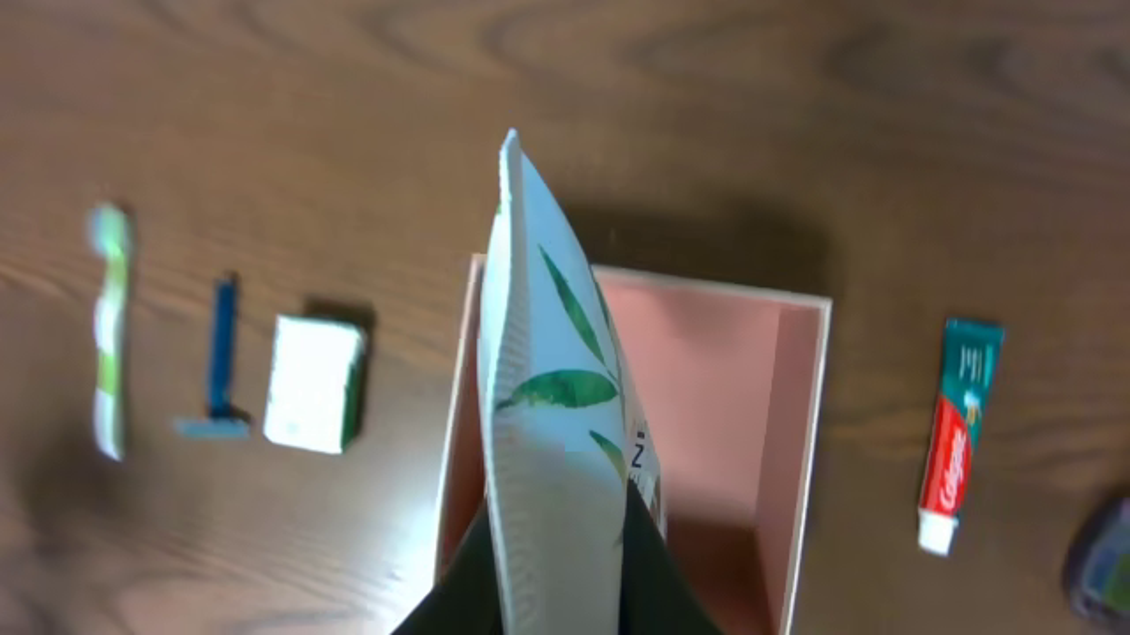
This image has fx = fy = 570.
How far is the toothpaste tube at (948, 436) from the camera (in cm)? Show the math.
Physical size ≈ 14.7 cm
Edge pixels: (921, 547), (976, 323)
Size in pixels = √((976 - 921)² + (547 - 323)²) = 231 px
Depth = focal length × physical size / size in pixels = 570 × 14.7 / 231 = 36.3 cm
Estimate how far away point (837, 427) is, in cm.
37.7
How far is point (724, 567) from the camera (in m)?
0.380
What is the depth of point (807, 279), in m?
0.382
